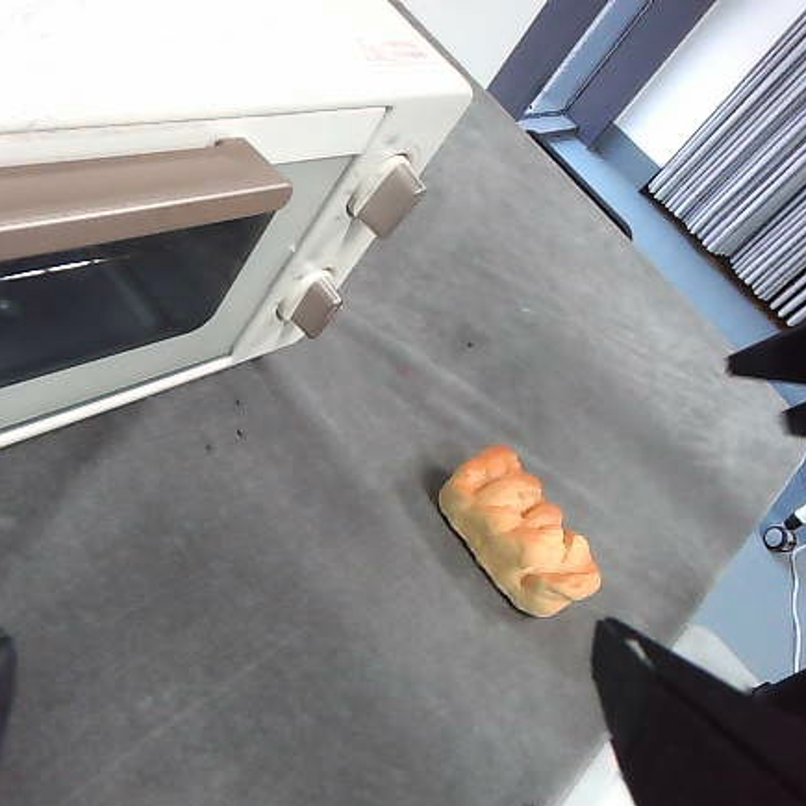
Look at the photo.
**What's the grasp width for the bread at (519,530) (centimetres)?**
roughly 5.8 centimetres

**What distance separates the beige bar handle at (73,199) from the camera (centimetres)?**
Maybe 22.5 centimetres.

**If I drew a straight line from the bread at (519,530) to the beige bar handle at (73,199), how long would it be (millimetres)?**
roughly 338 millimetres

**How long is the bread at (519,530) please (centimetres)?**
About 10.1 centimetres.

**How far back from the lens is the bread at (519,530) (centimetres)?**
Close to 48.4 centimetres.

